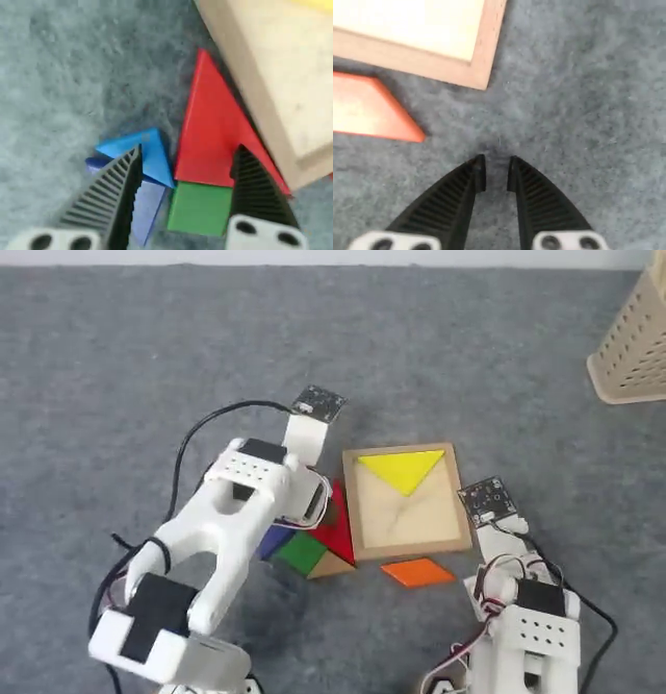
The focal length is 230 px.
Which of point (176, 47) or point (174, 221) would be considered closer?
point (176, 47)

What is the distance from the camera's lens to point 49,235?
2.78 inches

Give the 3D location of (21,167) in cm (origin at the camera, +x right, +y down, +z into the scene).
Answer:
(-8.4, 2.4, 13.8)

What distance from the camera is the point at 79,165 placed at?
0.136m

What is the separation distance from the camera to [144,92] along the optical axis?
119 millimetres

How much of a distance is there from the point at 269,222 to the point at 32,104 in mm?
122

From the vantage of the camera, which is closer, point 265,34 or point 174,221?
point 265,34

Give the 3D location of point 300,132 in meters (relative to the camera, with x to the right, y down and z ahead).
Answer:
(0.070, 0.003, 0.123)

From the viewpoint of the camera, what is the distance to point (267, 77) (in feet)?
0.372

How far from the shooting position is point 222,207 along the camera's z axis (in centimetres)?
13.6

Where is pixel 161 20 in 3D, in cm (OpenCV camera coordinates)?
(-0.2, -4.8, 10.7)

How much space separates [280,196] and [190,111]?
5.4 centimetres

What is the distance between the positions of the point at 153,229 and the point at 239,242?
9.1cm

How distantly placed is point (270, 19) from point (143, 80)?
0.210 ft

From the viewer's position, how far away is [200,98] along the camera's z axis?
115mm

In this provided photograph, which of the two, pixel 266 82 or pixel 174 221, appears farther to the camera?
pixel 174 221

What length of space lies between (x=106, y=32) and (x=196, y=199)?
10.0 centimetres

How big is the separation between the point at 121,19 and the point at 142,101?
0.039m

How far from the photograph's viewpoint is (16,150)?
0.134m

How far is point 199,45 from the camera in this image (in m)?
0.111

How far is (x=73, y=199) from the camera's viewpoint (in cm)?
8.7
